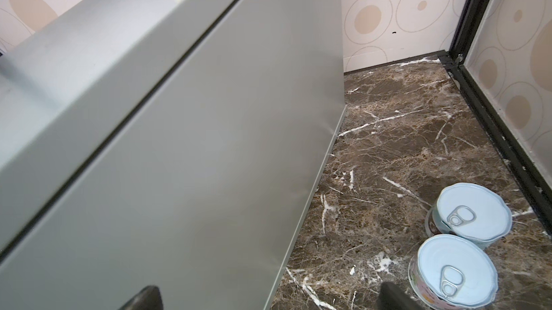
Q1. Range to the can at <451, 269>? Answer in cm. Just the number.
A1. 26.0

Q2. Right or left: which way to slide the gripper toward the can at <451, 269>?
A2. right

